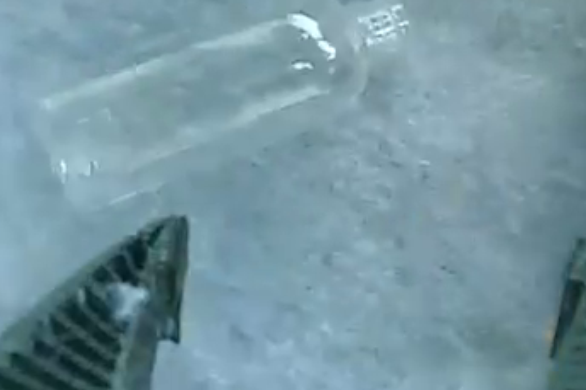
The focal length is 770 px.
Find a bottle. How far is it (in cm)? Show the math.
Position in the image: (196, 99)
Opposite edges: (50, 161), (404, 32)
Size in the image = √((404 - 50)² + (161 - 32)²) = 377 px
Real size ≈ 12.4 cm
Distance = focal length × real size / size in the image = 770 × 12.4 / 377 = 25.3 cm
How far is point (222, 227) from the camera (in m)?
0.24
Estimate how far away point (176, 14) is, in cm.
26.5
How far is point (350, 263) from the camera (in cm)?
22.7
